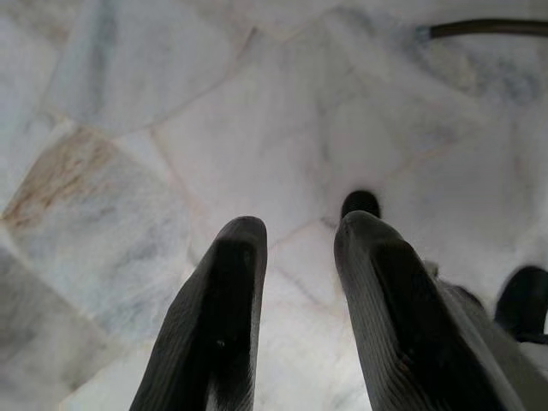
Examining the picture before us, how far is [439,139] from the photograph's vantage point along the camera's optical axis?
0.618 m

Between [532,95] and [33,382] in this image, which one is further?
[33,382]

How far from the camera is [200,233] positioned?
0.675 m

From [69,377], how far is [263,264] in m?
0.840

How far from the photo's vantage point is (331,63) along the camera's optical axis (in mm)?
639

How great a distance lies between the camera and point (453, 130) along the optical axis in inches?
24.20

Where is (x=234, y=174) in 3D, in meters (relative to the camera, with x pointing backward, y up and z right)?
(-0.667, 0.061, -0.086)

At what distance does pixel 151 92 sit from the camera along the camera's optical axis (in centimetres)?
68.0

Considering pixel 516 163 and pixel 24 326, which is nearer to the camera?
pixel 516 163

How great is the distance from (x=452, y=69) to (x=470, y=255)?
0.336 m

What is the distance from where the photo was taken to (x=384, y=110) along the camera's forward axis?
628 mm

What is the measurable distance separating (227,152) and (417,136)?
354mm

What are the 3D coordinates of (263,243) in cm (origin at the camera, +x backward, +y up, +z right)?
(-9.2, -1.0, -0.4)

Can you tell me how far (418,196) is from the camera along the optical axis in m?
0.625

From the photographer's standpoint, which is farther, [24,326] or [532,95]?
[24,326]

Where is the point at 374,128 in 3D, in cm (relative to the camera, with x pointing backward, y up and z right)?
(-63.1, 14.1, 17.6)

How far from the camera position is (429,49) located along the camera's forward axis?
0.617 meters

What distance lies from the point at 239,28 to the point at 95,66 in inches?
12.04

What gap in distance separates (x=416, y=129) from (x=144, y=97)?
52.7 cm

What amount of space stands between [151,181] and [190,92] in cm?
19.2

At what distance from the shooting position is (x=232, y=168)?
26.25 inches
